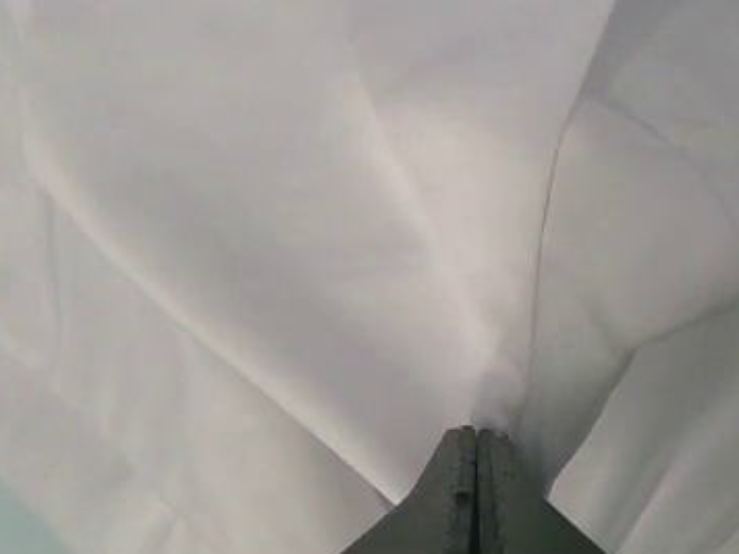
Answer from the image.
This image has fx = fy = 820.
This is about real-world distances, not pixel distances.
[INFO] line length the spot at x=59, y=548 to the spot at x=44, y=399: 6.8 cm
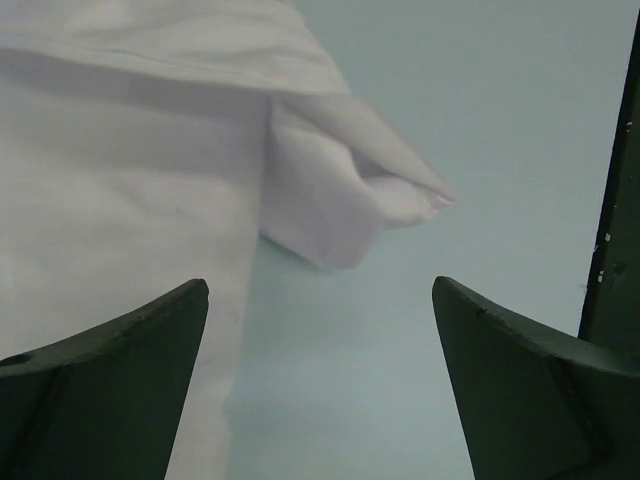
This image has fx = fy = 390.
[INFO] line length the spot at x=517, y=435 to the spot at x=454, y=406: 20.7 cm
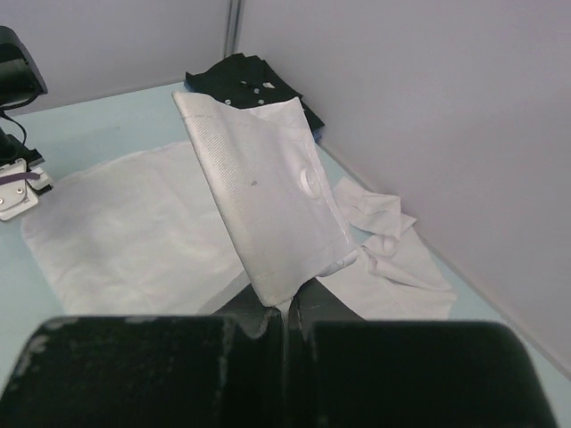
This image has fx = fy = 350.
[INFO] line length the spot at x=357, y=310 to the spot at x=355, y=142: 39.1 cm
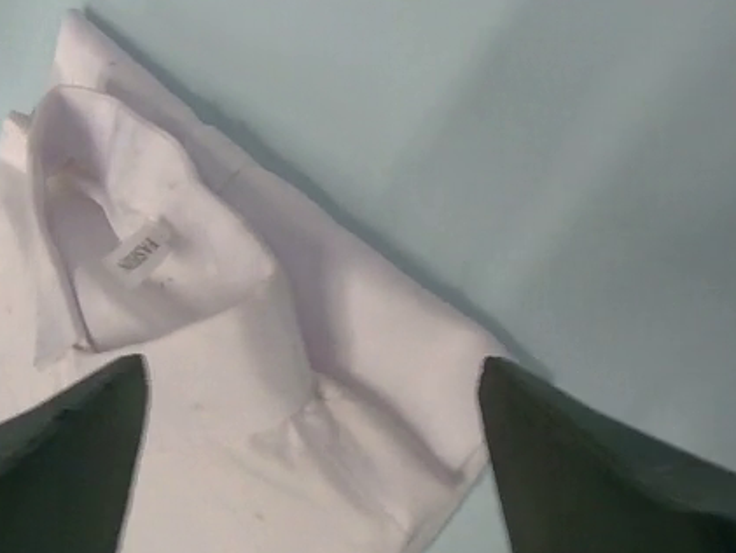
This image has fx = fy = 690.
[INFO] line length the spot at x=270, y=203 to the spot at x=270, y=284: 5.4 cm
